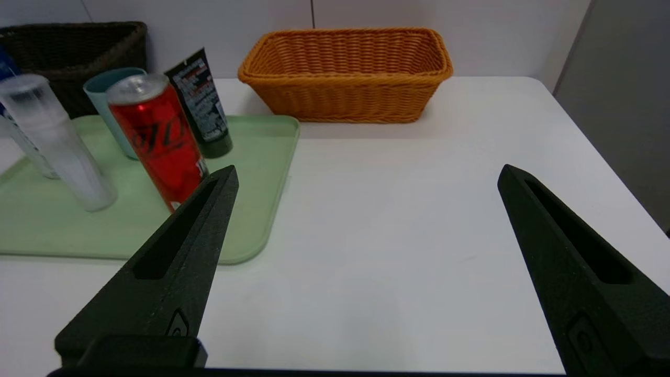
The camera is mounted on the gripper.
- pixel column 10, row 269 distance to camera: 34 cm
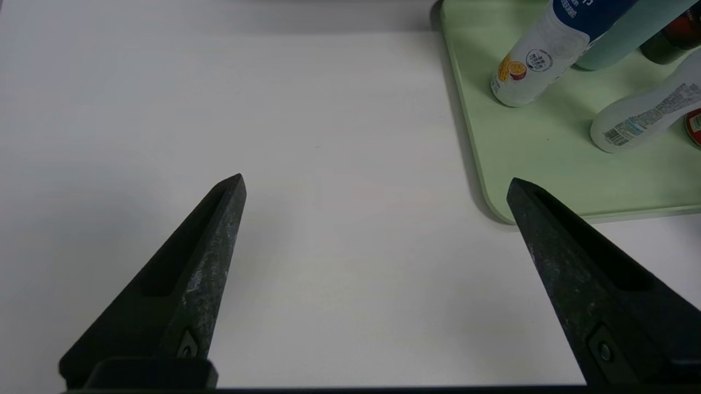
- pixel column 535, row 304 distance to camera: 30 cm
